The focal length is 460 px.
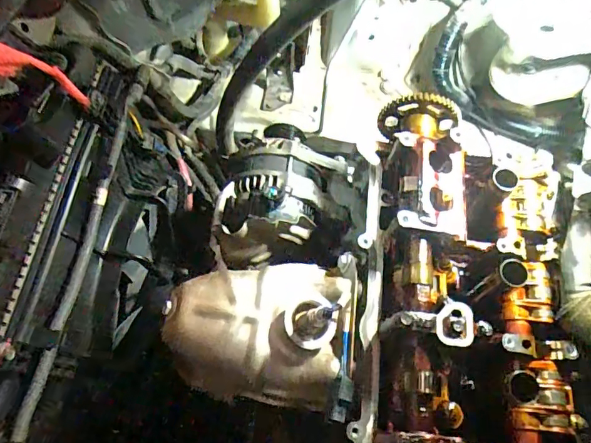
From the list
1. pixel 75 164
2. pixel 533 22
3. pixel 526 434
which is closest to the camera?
pixel 526 434

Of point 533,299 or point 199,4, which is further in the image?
point 199,4

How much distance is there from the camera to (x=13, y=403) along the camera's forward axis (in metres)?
0.377

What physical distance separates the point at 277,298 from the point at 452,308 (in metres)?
0.158

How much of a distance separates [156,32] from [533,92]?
48.3cm

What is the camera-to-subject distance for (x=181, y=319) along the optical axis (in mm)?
415

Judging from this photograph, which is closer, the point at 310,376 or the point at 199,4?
the point at 310,376

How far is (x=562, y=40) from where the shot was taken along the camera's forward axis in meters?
0.509

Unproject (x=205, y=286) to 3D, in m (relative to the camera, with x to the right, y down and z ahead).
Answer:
(-0.081, 0.059, 0.426)

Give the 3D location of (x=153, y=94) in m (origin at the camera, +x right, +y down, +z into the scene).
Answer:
(-0.183, -0.165, 0.613)

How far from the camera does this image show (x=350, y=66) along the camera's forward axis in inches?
28.39

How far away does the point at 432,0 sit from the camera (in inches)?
23.40

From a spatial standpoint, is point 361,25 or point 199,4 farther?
point 361,25

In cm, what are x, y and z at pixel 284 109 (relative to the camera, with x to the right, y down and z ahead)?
(-1.6, -17.3, 71.1)

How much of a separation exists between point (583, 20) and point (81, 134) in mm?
542

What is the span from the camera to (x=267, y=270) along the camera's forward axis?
45.4 cm

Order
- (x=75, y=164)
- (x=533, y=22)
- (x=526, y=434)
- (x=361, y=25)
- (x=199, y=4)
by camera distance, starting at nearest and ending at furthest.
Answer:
(x=526, y=434) → (x=75, y=164) → (x=533, y=22) → (x=199, y=4) → (x=361, y=25)

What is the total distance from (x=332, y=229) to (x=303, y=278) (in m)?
0.125

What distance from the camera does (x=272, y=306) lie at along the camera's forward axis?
42.5 centimetres

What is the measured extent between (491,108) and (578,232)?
311 millimetres

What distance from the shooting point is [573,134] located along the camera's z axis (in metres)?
0.606

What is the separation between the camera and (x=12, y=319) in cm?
39.3

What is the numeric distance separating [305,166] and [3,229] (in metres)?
0.313
